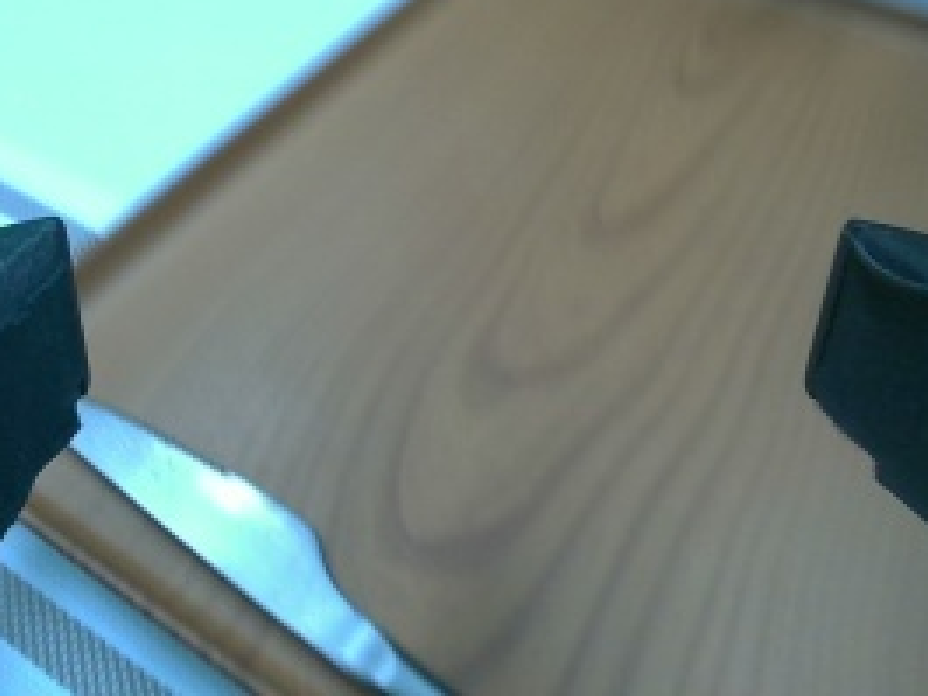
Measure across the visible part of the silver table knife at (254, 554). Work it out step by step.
Actual size ≈ 2.0 cm
Endpoints: (231, 583), (289, 513)
Size in pixels = √((289 - 231)² + (583 - 513)²) = 91 px
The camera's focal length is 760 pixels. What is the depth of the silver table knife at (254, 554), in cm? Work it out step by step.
Distance from the camera = focal length · actual size / size in pixels = 760 · 2.0 / 91 = 16.7 cm
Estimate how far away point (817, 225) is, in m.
0.263
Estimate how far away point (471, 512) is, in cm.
18.7
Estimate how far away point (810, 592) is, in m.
0.177
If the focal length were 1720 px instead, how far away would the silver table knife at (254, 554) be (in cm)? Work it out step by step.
Distance from the camera = focal length · actual size / size in pixels = 1720 · 2.0 / 91 = 37.8 cm
